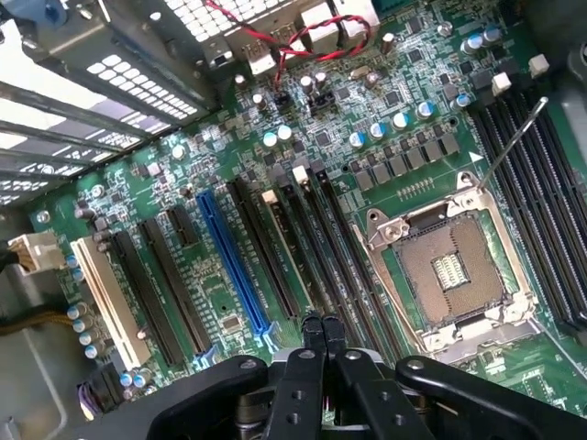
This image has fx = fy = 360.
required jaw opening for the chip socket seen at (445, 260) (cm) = 5
